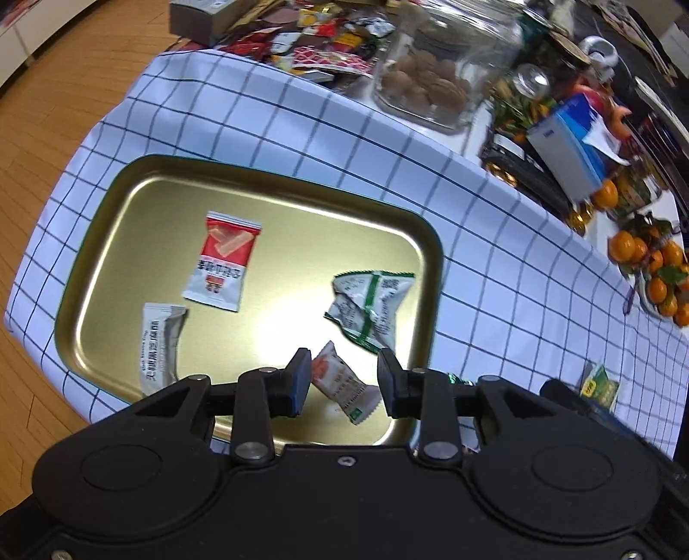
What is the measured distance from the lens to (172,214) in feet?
0.856

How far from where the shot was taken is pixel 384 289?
23.8cm

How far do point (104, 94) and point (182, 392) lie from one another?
42.13 inches

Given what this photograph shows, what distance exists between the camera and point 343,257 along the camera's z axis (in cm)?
27.4

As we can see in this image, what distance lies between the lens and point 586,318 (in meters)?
0.304

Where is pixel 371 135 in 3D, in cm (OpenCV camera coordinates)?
(2.1, -13.2, 27.0)

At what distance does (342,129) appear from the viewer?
0.884 ft

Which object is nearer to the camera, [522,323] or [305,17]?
[522,323]

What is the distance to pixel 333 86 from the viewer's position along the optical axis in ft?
0.968

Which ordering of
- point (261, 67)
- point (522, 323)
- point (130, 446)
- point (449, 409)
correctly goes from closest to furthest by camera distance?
point (130, 446)
point (449, 409)
point (261, 67)
point (522, 323)

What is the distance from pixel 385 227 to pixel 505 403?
224 millimetres

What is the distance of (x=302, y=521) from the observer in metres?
0.042

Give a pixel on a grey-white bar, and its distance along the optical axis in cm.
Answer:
(158, 347), 21.0 cm

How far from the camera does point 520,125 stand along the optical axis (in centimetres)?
31.4

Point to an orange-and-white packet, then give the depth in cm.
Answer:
(345, 384), 23.3 cm

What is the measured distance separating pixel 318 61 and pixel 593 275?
40.2cm

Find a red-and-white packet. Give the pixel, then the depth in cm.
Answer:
(224, 261), 24.8 cm

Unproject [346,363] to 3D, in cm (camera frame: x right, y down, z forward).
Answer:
(-0.1, 6.4, 24.4)

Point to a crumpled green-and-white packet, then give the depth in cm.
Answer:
(370,308), 23.0 cm

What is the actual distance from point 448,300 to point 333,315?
4.26 inches

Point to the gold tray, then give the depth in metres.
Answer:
[435,259], 0.262 metres

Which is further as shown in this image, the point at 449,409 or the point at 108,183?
the point at 108,183
